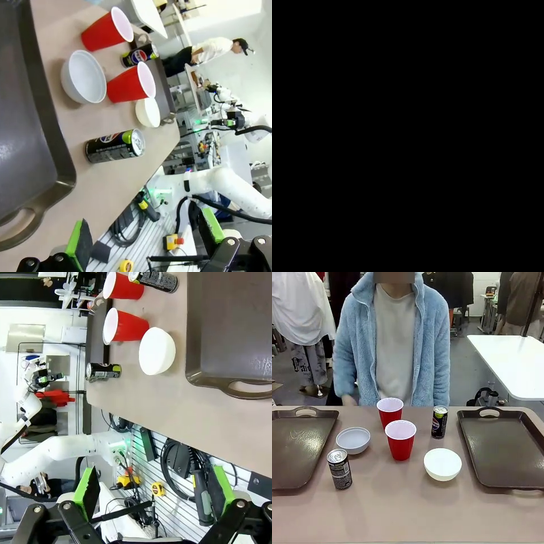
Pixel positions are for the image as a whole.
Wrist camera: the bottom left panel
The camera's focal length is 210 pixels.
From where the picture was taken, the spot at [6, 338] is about 129.2 inches away.
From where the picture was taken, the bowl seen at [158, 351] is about 17.7 inches away.
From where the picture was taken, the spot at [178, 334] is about 17.9 inches away.
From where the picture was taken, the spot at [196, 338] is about 15.3 inches away.
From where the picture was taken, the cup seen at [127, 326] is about 20.3 inches away.
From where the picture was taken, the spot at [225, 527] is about 2.7 inches away.
